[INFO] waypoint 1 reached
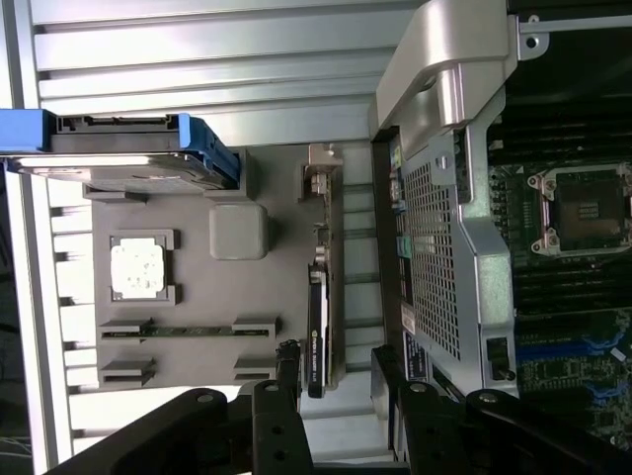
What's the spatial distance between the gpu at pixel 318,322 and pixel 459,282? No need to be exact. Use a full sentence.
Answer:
Measured in 3D, the distance from the gpu at pixel 318,322 to pixel 459,282 is 10 cm.
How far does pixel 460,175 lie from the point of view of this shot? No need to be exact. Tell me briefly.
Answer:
The range from the camera to pixel 460,175 is 19 cm.
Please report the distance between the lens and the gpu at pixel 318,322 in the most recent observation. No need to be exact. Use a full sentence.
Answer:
From the lens, the gpu at pixel 318,322 in the most recent observation is about 27 cm away.
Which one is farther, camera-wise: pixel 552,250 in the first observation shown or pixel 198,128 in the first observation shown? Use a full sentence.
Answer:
Comparing how far pixel 552,250 in the first observation shown and pixel 198,128 in the first observation shown are from the camera, the farther is pixel 552,250 in the first observation shown.
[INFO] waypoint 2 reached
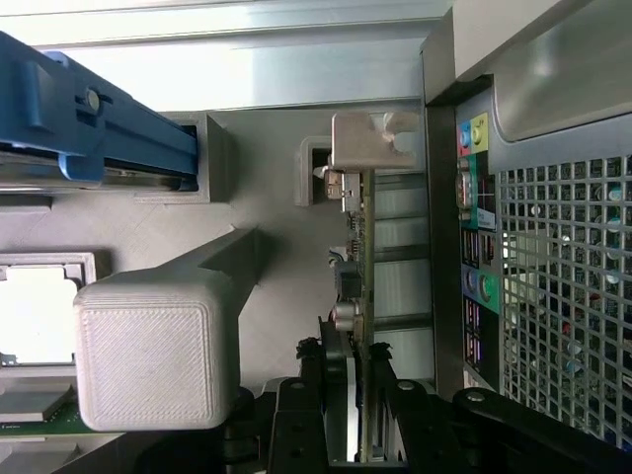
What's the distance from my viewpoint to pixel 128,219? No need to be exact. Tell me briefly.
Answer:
Pixel 128,219 sits 21 cm from the camera.
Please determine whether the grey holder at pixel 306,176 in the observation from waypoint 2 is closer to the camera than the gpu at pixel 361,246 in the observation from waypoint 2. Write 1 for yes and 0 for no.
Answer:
0
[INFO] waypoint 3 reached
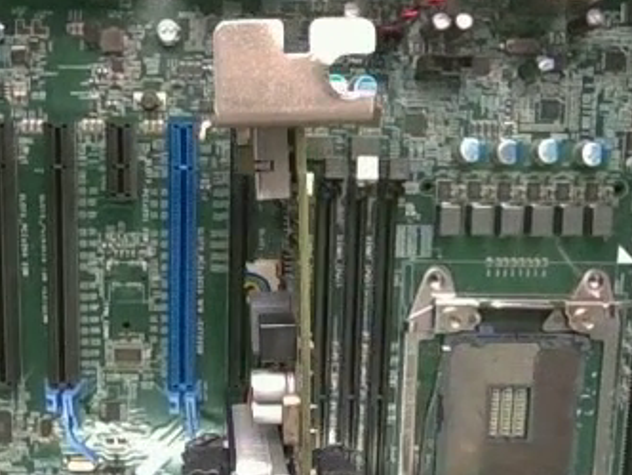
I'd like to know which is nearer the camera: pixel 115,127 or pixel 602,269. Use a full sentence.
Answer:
Of pixel 115,127 and pixel 602,269, the lower depth value goes to pixel 115,127.
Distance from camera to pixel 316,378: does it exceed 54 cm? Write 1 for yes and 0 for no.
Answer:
0
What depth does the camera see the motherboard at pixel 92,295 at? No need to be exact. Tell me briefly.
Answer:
The motherboard at pixel 92,295 sits 25 cm from the camera.
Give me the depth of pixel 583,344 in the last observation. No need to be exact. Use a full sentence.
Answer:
Pixel 583,344 in the last observation lies at roughly 27 cm from the camera.
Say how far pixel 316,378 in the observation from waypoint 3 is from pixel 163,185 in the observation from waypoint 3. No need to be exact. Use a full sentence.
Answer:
The Euclidean distance from pixel 316,378 in the observation from waypoint 3 to pixel 163,185 in the observation from waypoint 3 measures 9 cm.
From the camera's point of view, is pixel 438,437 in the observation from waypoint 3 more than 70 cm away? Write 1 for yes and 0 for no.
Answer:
0
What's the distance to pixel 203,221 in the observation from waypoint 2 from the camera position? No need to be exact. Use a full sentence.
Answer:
The estimated depth of pixel 203,221 in the observation from waypoint 2 from the camera is 21 cm.
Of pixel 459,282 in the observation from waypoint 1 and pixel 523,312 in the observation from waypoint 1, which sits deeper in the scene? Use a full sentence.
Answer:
For pixel 459,282 in the observation from waypoint 1 versus pixel 523,312 in the observation from waypoint 1, the deeper object is pixel 523,312 in the observation from waypoint 1.
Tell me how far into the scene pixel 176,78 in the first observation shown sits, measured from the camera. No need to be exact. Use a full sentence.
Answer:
Measured from the camera, pixel 176,78 in the first observation shown is 34 cm away.
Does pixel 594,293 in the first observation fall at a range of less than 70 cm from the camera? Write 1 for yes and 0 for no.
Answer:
1
